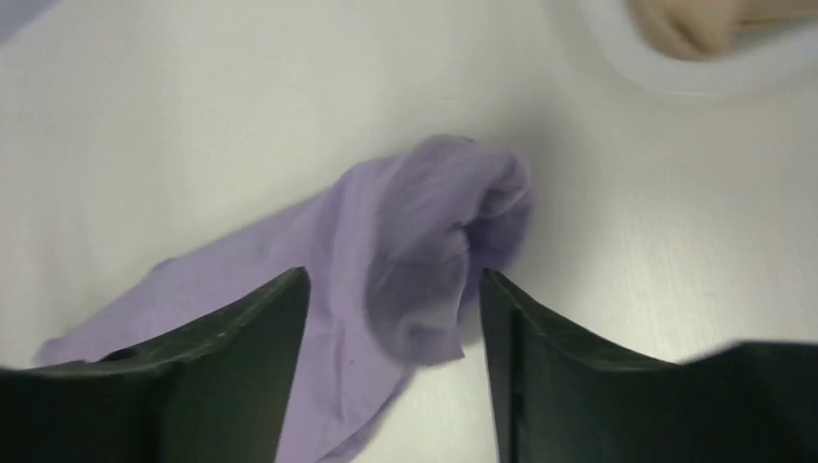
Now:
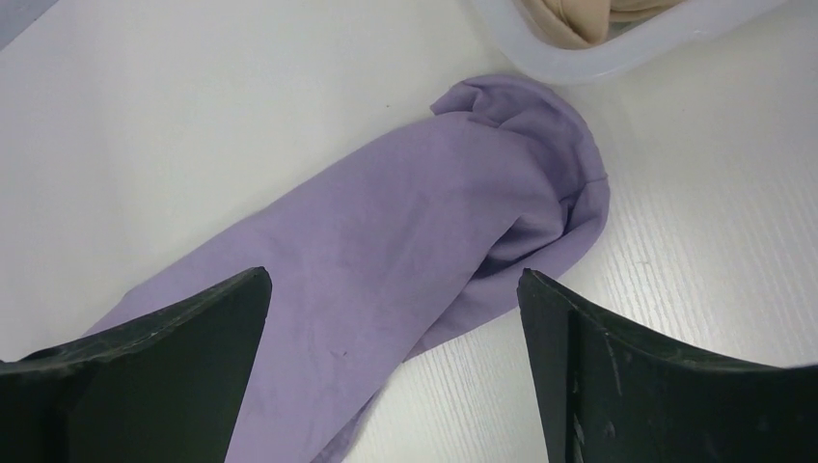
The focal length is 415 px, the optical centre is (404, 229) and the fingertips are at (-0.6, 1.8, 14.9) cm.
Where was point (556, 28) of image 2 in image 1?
[664, 35]
